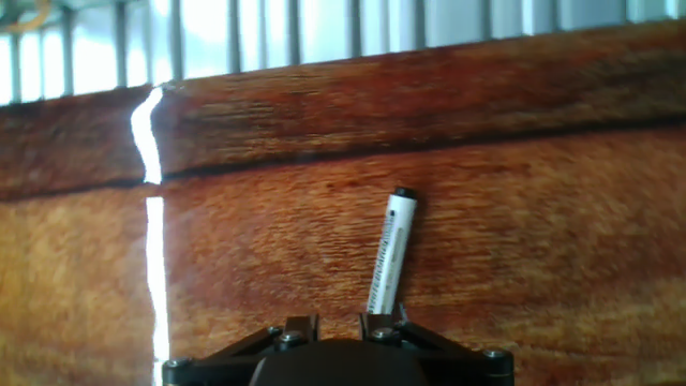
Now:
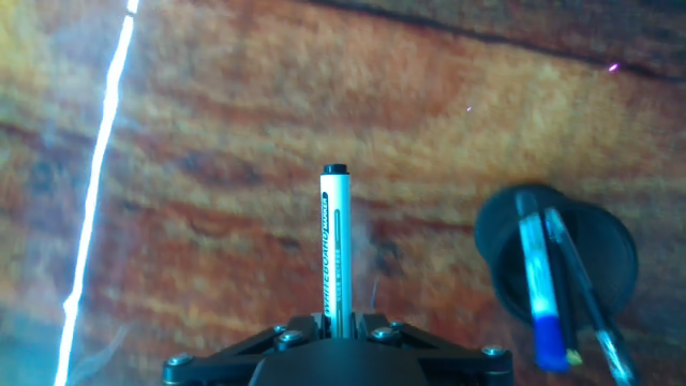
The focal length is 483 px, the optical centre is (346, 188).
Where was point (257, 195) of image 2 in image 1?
out of view
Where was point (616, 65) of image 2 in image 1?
out of view
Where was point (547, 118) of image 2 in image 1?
out of view
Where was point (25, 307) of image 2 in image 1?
out of view
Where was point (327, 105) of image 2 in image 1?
[577, 270]
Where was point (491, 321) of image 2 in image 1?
out of view
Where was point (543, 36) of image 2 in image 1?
out of view
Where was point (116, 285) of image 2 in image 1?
out of view
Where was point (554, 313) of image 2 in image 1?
out of view
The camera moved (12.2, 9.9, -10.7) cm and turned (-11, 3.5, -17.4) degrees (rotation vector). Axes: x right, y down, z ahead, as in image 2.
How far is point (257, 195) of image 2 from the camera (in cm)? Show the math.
Match in image 1: out of view, so can't triangulate
Depth ≈ 43.0 cm
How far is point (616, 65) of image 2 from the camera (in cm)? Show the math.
Match in image 1: out of view, so can't triangulate
Depth ≈ 37.9 cm
